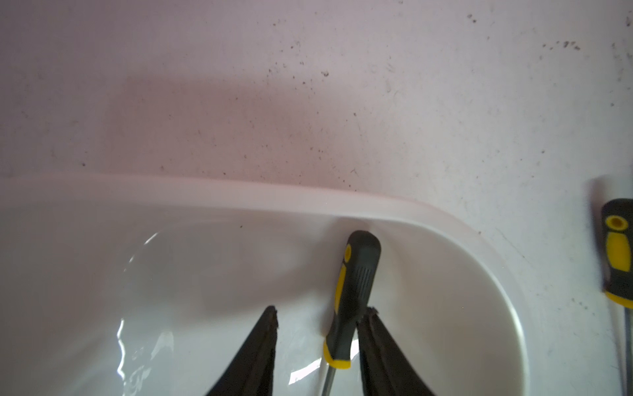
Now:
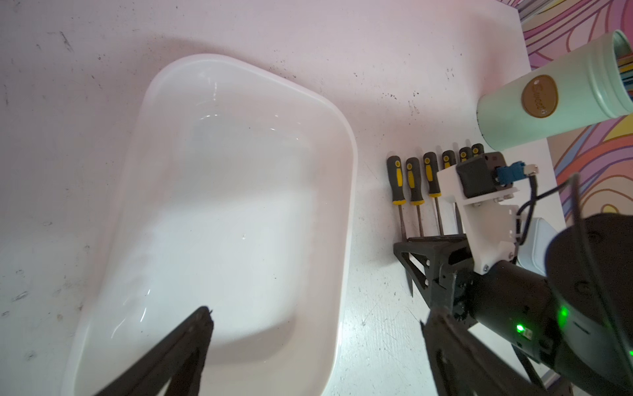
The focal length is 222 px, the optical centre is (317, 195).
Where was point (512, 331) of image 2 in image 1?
moved
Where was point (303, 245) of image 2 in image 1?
out of view
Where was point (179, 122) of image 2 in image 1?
[96, 266]
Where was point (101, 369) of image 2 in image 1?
out of view
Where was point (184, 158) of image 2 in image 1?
[130, 319]
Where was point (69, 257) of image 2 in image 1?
out of view
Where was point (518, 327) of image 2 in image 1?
moved
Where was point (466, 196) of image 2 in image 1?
moved
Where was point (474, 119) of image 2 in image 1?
out of view
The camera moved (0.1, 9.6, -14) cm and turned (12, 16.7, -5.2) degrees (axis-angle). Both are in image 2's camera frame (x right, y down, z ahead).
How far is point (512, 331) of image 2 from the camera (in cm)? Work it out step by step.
In image 1: it moved, so can't triangulate
Depth ≈ 17.8 cm
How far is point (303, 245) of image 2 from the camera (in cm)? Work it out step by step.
In image 1: out of view, so can't triangulate
Depth ≈ 24.0 cm
